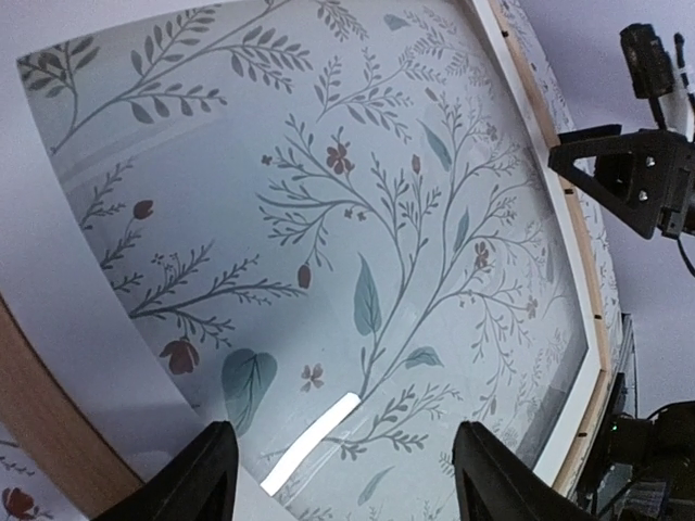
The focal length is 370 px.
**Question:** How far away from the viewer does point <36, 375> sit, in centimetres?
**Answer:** 7.2 cm

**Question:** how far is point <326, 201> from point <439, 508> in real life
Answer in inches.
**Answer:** 6.9 in

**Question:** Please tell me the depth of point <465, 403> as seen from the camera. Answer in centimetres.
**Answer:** 18.5 cm

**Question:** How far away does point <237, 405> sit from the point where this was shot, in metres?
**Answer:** 0.114 m

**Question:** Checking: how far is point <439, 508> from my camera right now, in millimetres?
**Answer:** 168 mm

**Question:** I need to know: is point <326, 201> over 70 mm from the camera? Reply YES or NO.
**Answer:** YES

